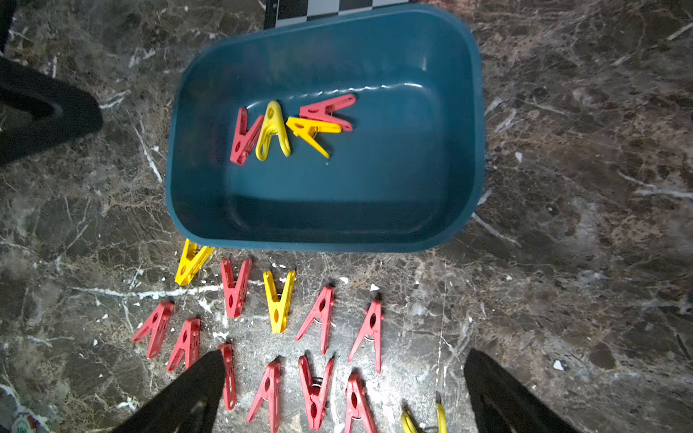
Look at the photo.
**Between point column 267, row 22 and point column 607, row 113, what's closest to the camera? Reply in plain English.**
Between point column 267, row 22 and point column 607, row 113, the one that comes first in depth is point column 607, row 113.

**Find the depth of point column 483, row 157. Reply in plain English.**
Point column 483, row 157 sits 0.15 m from the camera.

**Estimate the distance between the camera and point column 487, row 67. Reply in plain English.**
The depth at point column 487, row 67 is 0.22 m.

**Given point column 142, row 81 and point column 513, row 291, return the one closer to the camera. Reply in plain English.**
Comparing point column 142, row 81 and point column 513, row 291, the smaller distance from the camera belongs to point column 513, row 291.

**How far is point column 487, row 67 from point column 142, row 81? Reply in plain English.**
Point column 487, row 67 and point column 142, row 81 are 0.41 m apart.

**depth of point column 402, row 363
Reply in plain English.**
The camera sees point column 402, row 363 at a depth of 0.21 m.

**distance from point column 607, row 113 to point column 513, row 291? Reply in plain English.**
The direct distance between point column 607, row 113 and point column 513, row 291 works out to 0.15 m.

